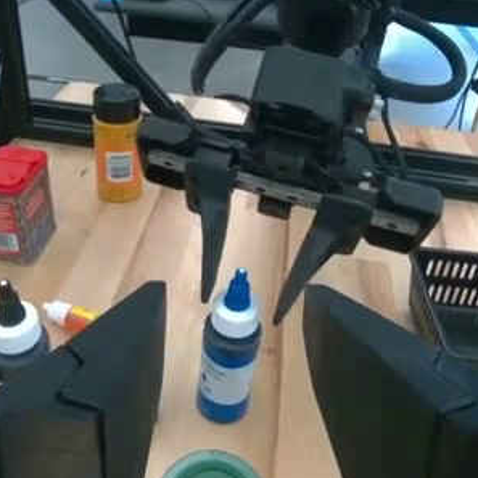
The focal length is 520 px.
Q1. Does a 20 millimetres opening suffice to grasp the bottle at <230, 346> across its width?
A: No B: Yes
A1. A

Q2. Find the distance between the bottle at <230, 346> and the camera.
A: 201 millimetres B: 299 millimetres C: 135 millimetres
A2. B

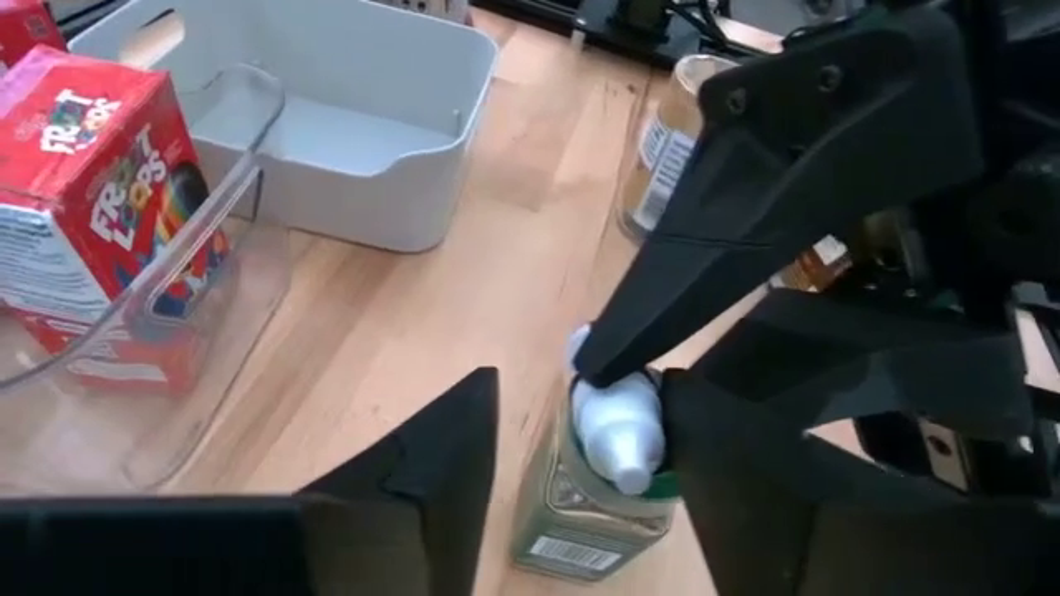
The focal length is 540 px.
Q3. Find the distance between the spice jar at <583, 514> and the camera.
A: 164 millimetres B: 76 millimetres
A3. A

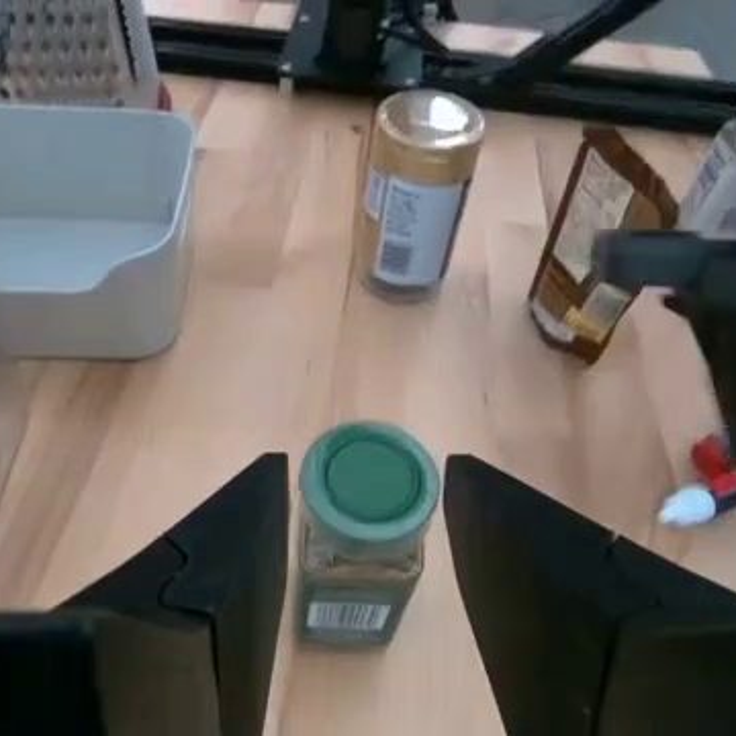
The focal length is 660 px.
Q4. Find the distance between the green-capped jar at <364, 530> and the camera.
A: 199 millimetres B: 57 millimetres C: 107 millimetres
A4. A

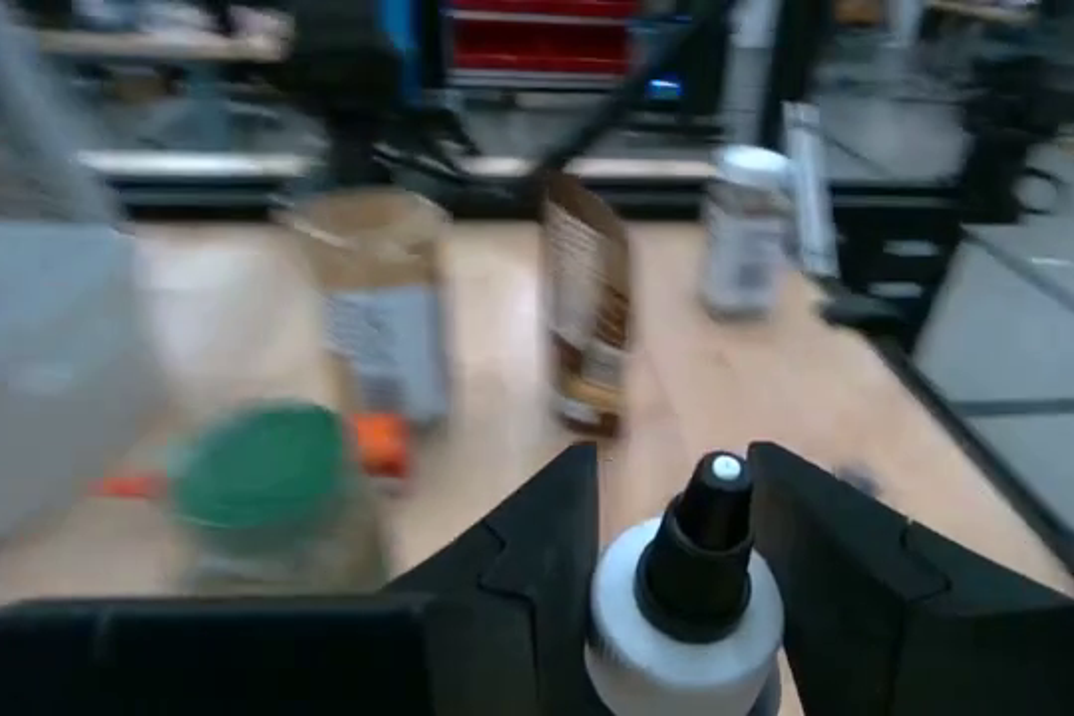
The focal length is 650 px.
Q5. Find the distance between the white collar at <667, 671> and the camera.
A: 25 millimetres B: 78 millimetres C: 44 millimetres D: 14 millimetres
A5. B

